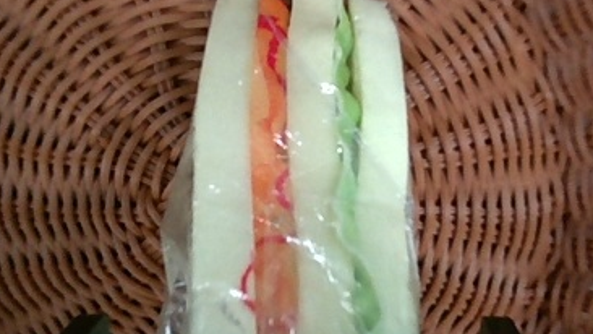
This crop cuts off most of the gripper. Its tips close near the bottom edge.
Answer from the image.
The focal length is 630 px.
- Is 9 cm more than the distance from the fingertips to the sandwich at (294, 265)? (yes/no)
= yes
